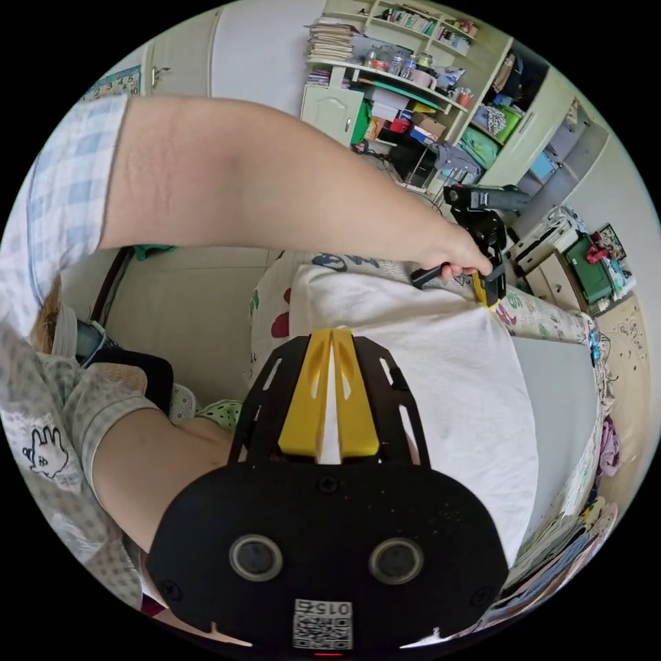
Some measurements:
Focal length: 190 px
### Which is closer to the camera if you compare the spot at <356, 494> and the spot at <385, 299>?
spot at <356, 494>

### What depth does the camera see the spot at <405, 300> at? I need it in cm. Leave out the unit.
27.4

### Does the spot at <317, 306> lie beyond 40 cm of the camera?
Nope

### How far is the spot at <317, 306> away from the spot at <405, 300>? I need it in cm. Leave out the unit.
13.3

